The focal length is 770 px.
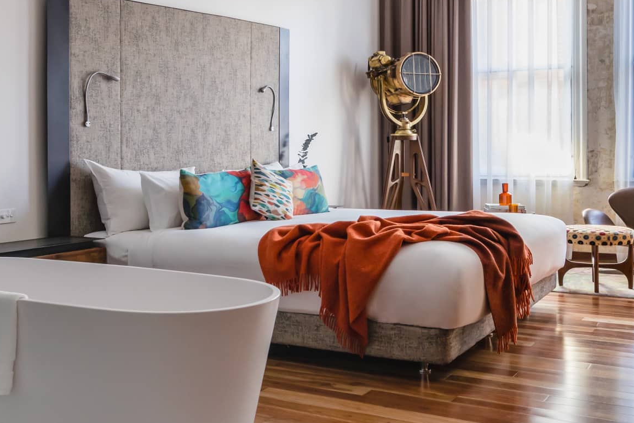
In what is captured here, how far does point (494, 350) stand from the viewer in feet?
12.3

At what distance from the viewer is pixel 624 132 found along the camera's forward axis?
608 cm

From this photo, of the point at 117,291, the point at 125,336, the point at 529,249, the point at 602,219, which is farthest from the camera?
the point at 602,219

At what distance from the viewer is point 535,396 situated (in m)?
3.01

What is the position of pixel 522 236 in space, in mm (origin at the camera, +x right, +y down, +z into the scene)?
(988, 121, 3712)

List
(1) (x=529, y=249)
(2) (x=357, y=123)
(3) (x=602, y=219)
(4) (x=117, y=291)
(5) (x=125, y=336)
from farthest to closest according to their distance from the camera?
(2) (x=357, y=123) → (3) (x=602, y=219) → (1) (x=529, y=249) → (4) (x=117, y=291) → (5) (x=125, y=336)

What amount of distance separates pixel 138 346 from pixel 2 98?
2.14 m

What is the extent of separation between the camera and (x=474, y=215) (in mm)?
3908

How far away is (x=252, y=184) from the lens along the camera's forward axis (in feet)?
14.5

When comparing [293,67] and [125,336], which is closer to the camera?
[125,336]

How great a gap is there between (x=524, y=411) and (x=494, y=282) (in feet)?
2.08

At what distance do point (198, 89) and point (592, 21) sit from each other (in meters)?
3.40

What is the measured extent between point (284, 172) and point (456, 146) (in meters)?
2.44

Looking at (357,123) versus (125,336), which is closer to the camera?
(125,336)

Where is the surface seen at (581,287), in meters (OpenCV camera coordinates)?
(1.85, 0.53, 5.40)

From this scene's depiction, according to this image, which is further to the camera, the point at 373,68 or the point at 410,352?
the point at 373,68

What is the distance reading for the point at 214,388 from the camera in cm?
214

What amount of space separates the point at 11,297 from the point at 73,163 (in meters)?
1.88

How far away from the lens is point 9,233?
12.5 feet

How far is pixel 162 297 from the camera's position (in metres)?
2.78

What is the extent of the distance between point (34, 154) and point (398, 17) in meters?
4.04

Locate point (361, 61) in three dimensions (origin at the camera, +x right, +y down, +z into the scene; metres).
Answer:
(0.40, -1.33, 6.79)

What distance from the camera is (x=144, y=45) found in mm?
4364
